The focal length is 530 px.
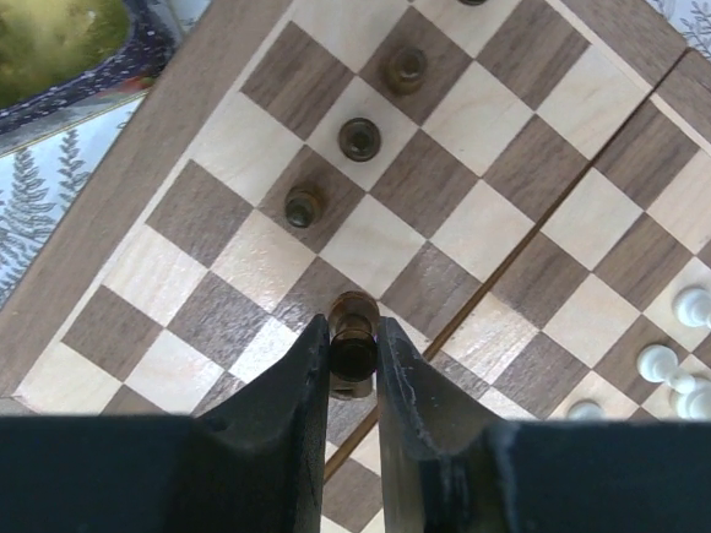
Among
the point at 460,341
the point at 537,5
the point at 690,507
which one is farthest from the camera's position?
the point at 460,341

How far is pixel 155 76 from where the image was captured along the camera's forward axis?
192mm

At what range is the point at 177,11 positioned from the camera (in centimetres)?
20.5

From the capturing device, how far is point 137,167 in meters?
0.196

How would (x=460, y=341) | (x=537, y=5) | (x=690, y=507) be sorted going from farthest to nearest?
(x=460, y=341) > (x=537, y=5) > (x=690, y=507)

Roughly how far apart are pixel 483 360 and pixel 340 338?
10.2cm

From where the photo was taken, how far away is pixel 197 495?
0.035m

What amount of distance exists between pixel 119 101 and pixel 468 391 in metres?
0.181

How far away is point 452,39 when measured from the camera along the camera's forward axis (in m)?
0.187

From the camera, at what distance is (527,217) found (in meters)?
0.203

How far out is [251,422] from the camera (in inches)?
2.91

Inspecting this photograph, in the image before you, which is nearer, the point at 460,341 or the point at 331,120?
the point at 331,120

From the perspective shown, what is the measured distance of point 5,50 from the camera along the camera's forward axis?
8.01 inches

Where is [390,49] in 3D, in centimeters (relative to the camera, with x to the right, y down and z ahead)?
(1.2, -7.7, 18.8)

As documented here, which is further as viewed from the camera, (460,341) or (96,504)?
(460,341)

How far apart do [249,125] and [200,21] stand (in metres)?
0.039

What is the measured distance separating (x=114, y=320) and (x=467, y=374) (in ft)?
0.472

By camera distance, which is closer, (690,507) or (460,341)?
(690,507)

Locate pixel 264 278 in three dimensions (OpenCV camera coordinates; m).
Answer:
(-0.036, 0.005, 0.207)

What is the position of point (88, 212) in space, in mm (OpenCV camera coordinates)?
(-101, -20, 200)

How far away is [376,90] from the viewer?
0.191m

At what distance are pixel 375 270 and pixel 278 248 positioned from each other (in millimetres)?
38

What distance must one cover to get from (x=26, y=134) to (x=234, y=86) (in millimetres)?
81
